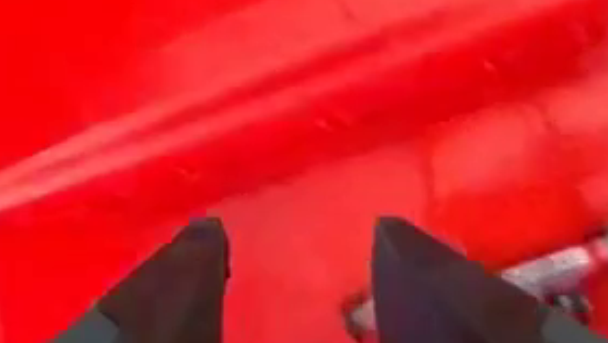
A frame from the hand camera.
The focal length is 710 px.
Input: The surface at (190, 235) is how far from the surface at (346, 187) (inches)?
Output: 7.4 in
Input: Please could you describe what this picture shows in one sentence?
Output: Two dark gripper fingers reach in from the bottom over a blurry, bright red surface with a pale ridge running across it, and a silvery object with dark parts lies at the lower right.
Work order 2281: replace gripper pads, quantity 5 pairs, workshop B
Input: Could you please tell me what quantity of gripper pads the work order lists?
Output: 5 pairs
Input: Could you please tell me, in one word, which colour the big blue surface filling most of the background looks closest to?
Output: Red
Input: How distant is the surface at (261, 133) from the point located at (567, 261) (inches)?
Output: 4.3 in
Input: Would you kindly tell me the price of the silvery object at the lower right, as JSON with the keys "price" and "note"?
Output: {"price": null, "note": "The price can't be told from the photo."}
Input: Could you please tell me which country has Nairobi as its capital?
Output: Kenya
